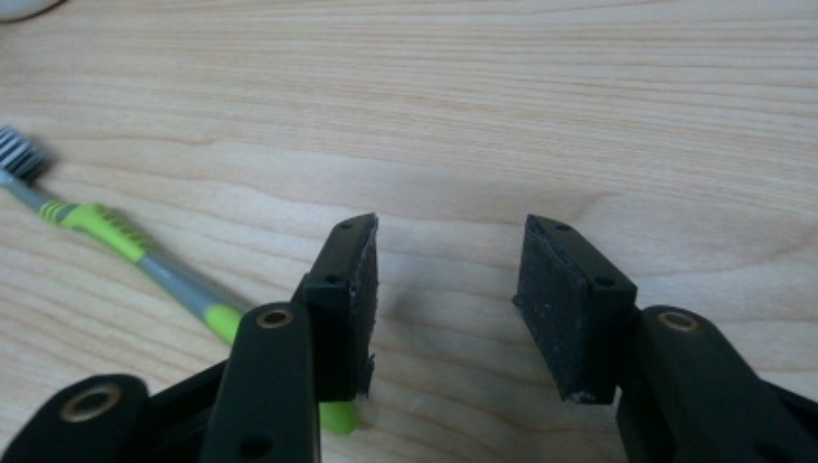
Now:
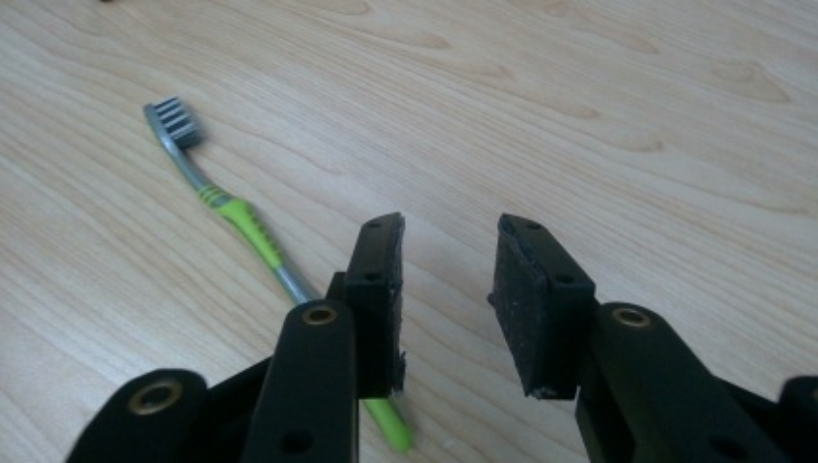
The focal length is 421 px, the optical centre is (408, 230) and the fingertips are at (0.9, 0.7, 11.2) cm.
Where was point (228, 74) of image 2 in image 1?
[73, 90]
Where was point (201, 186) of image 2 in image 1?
[42, 205]
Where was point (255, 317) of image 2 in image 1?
[135, 332]
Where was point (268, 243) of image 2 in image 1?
[126, 236]
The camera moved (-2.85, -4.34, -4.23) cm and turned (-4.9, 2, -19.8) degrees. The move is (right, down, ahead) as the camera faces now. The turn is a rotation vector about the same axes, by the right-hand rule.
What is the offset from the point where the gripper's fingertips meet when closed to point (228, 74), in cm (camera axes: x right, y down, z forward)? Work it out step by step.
Same point in image 1: (73, 90)
Lens distortion: small
Without the rotation = (73, 90) rotated by (4.9, -2, 19.8) degrees = (112, -73)
Parallax in y = -73 − 74 = -147 px
Pixels from centre = -73 − 230 = -303 px
Depth = (focal length × move down − pixels from centre × move ahead) / parallax = (421 × (-4.34) − (-303) × (-4.23)) / (-147) = (-1827.14 − 1281.69) / (-147) = -3108.83 / (-147) = 21.1 cm
Right of the camera = (x − centre x) × depth / focal length = (228 − 408) × 21.1 / 421 = -9.0 cm
Down from the camera = (y − centre y) × depth / focal length = (74 − 230) × 21.1 / 421 = -7.8 cm
From the fingertips = (right, down, depth) − fingertips = (-9.0, -7.8, 21.1) − (0.9, 0.7, 11.2) = (-9.9, -8.5, 9.9) cm
Is that point where the fingertips would close? no
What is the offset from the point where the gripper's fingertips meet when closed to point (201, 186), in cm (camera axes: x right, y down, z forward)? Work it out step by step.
Same point in image 1: (42, 205)
Lens distortion: small
Without the rotation = (42, 205) rotated by (4.9, -2, 19.8) degrees = (46, 36)
Parallax in x = 46 − 201 = -155 px
Pixels from centre = 46 − 408 = -362 px
Depth = (focal length × move right − pixels from centre × move ahead) / parallax = (421 × (-2.85) − (-362) × (-4.23)) / (-155) = (-1199.85 − 1531.26) / (-155) = -2731.11 / (-155) = 17.6 cm
Right of the camera = (x − centre x) × depth / focal length = (201 − 408) × 17.6 / 421 = -8.7 cm
Down from the camera = (y − centre y) × depth / focal length = (186 − 230) × 17.6 / 421 = -1.8 cm
From the fingertips = (right, down, depth) − fingertips = (-8.7, -1.8, 17.6) − (0.9, 0.7, 11.2) = (-9.6, -2.5, 6.4) cm
Is that point where the fingertips would close? no
